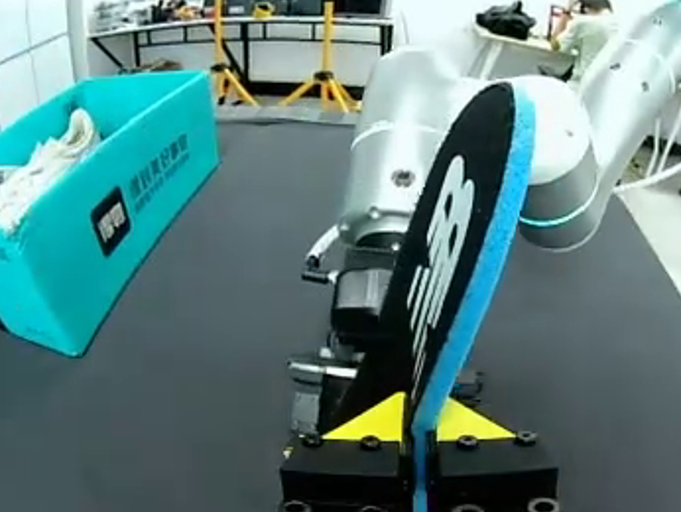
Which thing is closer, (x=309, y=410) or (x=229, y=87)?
(x=309, y=410)

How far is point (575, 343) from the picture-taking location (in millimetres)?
371

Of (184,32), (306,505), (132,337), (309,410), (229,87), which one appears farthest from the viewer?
(184,32)

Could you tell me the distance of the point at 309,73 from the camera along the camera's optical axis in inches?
117.52

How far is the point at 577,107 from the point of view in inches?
10.58

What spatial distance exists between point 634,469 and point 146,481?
1.320 ft

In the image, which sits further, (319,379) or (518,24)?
(518,24)

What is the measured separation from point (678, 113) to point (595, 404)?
10.444ft

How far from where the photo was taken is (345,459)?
8.1 centimetres

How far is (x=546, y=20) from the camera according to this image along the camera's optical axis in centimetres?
225.6

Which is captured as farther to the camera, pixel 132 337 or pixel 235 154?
pixel 235 154

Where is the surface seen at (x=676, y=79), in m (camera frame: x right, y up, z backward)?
(0.355, 0.194, -0.311)

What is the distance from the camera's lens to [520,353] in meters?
0.368

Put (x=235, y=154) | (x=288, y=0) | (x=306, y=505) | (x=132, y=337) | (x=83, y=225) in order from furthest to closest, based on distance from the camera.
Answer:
(x=288, y=0)
(x=235, y=154)
(x=132, y=337)
(x=83, y=225)
(x=306, y=505)

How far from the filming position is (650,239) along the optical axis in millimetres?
1793

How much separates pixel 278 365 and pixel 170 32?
3.489m

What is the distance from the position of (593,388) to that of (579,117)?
0.821 ft

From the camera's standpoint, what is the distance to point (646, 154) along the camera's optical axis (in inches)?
100.50

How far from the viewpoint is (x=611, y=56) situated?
329mm

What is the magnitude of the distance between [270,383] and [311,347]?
0.054m

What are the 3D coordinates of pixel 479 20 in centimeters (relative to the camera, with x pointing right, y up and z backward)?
(81.9, 149.1, -221.5)

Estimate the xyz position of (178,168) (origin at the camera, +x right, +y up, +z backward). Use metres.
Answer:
(-0.224, 0.114, -0.528)

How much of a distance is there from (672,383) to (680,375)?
0.019m
